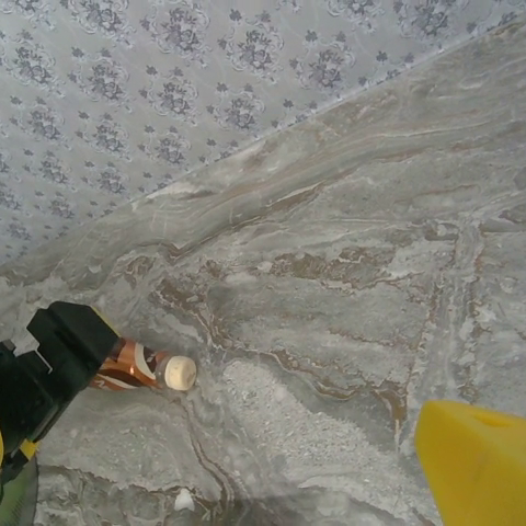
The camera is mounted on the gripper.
Where does the brown bottle at [134, 366] sit, left or right, with respect to the gripper?
Answer: left
Distance from the jaw tips to the brown bottle at [134, 366] along the approach axis in cm?
Answer: 27.6 centimeters
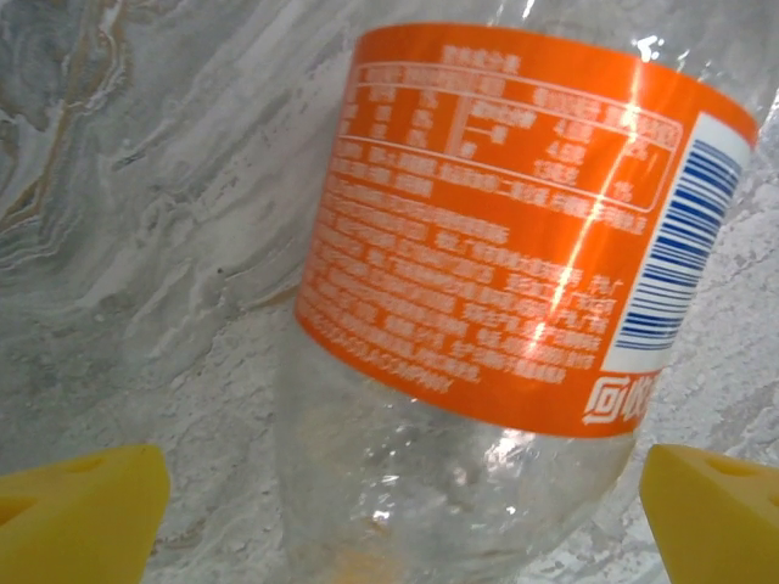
Where does the bottle at [469, 136] sit, left or right, with respect to the gripper?
Answer: right
Distance from the jaw tips to the bottle at [469, 136] along the approach axis in cm?
Answer: 0.8 centimeters
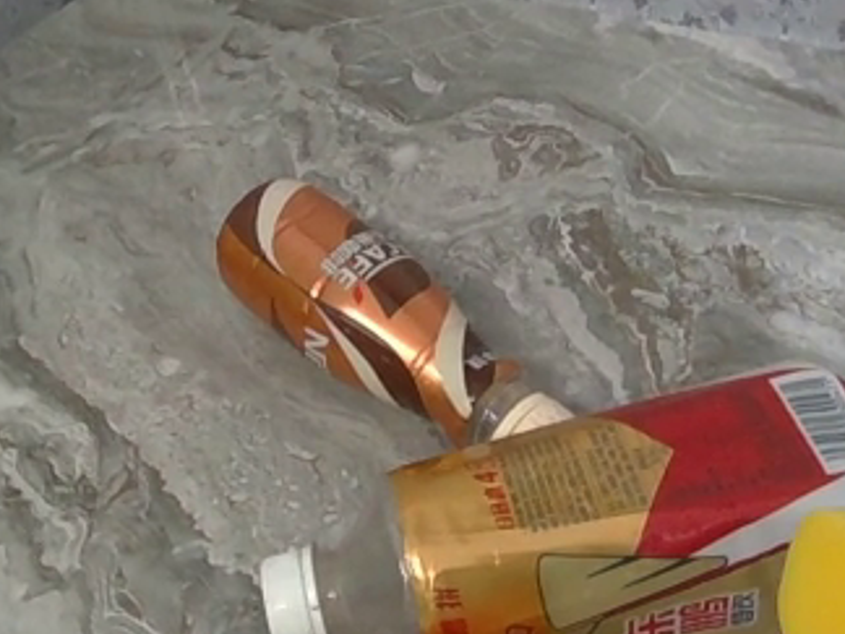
Where does the white label at [833, 429] sit, left or right, with respect to the gripper?
Answer: right
Distance from the jaw tips to the white label at [833, 429] along the approach axis in cm?
Answer: 15.7 centimeters
